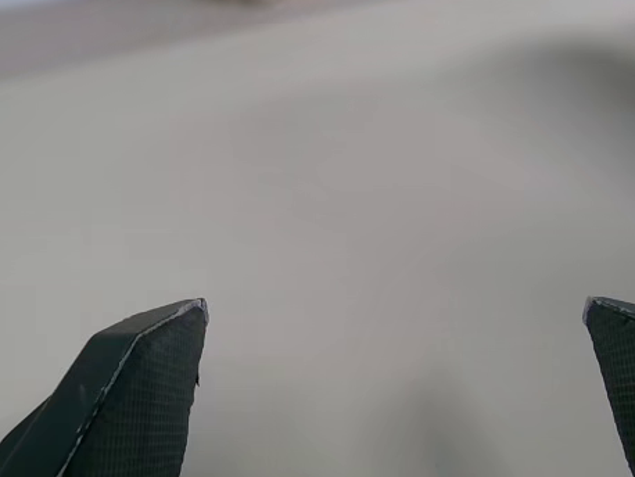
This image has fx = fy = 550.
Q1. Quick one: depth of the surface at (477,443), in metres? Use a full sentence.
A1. The camera sees the surface at (477,443) at a depth of 0.127 metres.

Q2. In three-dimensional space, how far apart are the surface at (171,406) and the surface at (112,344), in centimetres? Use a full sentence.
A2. In the real scene, the surface at (171,406) and the surface at (112,344) are separated by 1.5 centimetres, point to point.

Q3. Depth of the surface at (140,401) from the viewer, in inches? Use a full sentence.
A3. Relative to the camera, the surface at (140,401) sits at a depth of 2.9 inches.

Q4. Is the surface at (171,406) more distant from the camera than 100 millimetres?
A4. No

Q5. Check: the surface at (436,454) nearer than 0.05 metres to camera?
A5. No

